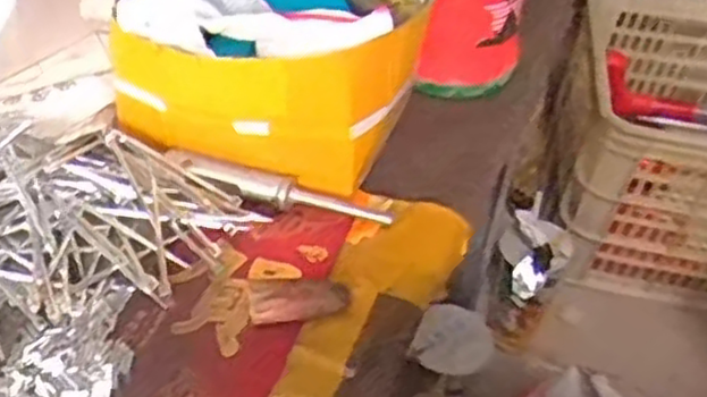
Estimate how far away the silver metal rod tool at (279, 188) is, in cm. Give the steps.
Opposite edges: (169, 157), (393, 217)
Real size across the line of sight ≈ 13.0 cm
Apparent size = √((393 − 169)² + (217 − 157)²) = 232 px
Focal length ≈ 820 px
Distance from the camera = focal length × real size ÷ apparent size = 820 × 13.0 ÷ 232 = 45.9 cm
